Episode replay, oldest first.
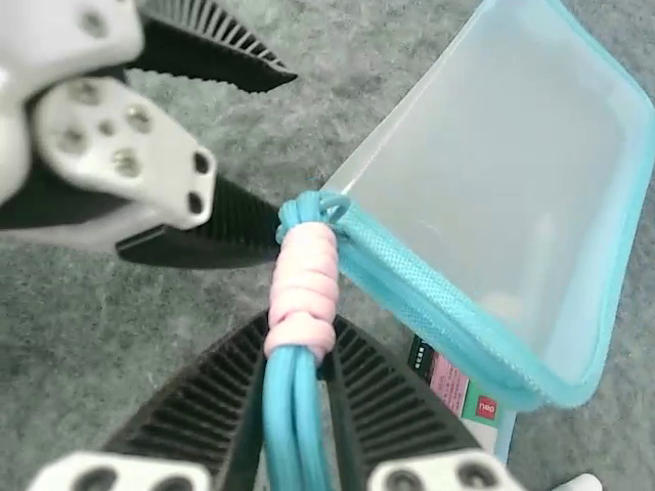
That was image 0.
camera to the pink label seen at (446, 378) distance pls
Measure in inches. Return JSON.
{"value_in": 8}

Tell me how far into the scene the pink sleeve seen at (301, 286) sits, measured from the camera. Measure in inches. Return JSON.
{"value_in": 5}

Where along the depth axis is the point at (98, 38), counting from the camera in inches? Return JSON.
{"value_in": 3}

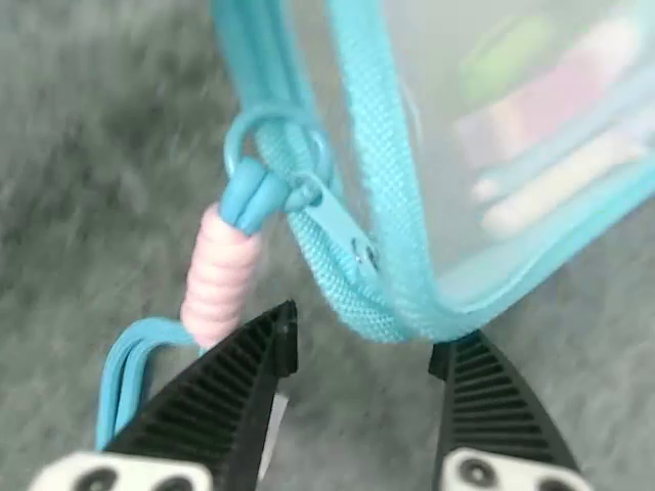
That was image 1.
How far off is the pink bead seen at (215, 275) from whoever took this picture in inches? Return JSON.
{"value_in": 5}

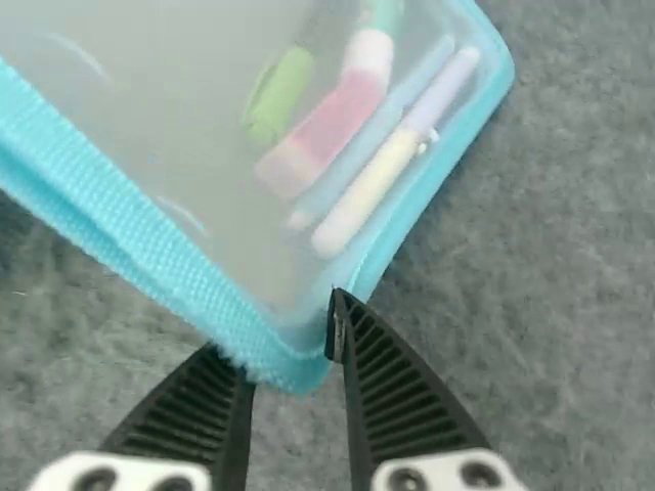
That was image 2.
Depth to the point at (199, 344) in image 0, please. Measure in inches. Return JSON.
{"value_in": 8}

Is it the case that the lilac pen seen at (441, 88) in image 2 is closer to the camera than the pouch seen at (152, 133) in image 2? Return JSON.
{"value": false}

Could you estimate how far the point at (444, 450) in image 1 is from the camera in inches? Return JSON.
{"value_in": 3}

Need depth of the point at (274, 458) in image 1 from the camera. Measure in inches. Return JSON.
{"value_in": 7}

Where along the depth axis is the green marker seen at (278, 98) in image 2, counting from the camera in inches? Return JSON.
{"value_in": 8}

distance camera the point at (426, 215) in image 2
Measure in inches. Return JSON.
{"value_in": 8}

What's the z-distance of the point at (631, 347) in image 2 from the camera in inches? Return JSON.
{"value_in": 9}

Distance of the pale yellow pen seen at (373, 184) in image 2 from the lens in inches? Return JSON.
{"value_in": 7}

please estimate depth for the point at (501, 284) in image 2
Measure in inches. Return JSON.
{"value_in": 8}

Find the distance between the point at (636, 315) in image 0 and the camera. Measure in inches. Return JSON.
{"value_in": 10}

